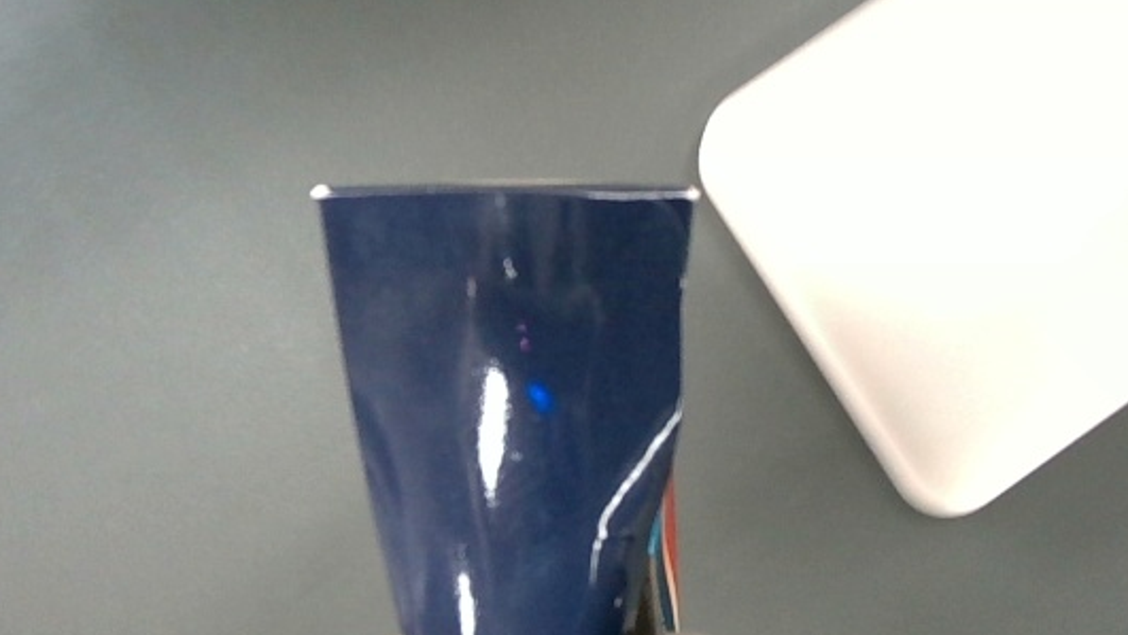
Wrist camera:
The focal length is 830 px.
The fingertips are 30.5 cm off the table.
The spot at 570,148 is 0.0 cm above the table.
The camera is 46.7 cm above the table.
